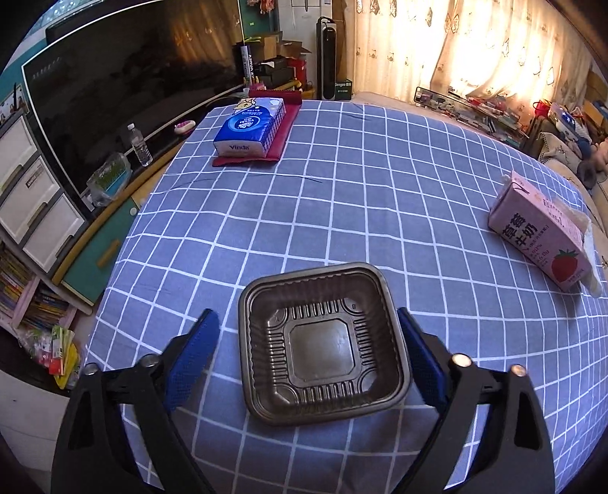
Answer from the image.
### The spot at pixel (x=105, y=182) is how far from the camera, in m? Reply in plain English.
The camera is separated from the spot at pixel (x=105, y=182) by 0.746 m.

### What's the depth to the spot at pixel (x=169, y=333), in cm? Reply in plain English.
Seen from the camera, the spot at pixel (x=169, y=333) lies at a depth of 11.9 cm.

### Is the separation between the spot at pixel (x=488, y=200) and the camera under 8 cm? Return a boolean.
False

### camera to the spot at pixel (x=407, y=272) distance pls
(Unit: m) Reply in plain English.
The range from the camera to the spot at pixel (x=407, y=272) is 0.138 m.

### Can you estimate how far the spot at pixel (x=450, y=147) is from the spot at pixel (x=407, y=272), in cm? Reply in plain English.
The estimated distance from the spot at pixel (x=450, y=147) to the spot at pixel (x=407, y=272) is 18.4 cm.

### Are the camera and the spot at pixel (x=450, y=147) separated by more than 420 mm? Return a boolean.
False

